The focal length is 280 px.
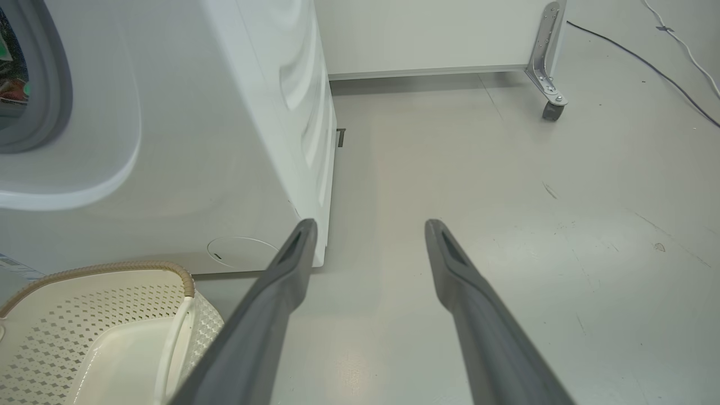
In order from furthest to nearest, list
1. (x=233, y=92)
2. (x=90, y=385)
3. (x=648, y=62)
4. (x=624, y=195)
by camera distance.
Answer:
(x=648, y=62)
(x=624, y=195)
(x=90, y=385)
(x=233, y=92)

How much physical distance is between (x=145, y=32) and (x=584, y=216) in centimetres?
66.8

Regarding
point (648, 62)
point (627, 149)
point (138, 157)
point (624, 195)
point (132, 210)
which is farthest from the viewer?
point (648, 62)

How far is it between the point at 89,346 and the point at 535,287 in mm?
693

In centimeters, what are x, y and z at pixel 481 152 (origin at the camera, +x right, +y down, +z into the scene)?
(28.7, -10.8, 63.6)

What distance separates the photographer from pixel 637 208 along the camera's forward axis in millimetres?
503

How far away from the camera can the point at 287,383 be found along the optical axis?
365 millimetres

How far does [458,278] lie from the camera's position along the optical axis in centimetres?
7.7

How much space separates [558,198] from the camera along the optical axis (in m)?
0.54

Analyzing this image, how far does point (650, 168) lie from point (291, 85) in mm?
746

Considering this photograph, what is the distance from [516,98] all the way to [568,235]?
0.45 m

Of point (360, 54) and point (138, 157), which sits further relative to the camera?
point (360, 54)

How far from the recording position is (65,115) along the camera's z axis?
238 millimetres

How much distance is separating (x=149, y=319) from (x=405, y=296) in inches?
15.60

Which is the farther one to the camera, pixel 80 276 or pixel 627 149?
pixel 627 149

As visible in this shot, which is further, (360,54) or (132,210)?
(360,54)

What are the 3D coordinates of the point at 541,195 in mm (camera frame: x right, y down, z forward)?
(368, -6, 544)

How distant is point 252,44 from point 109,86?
122mm

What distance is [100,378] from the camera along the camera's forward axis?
1.241 ft

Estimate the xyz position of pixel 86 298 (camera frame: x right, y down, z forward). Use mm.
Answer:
(-377, 140, 370)

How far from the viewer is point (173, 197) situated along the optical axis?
0.30m

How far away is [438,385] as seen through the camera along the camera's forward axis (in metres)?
0.35

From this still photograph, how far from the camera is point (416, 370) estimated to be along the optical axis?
36.5 centimetres
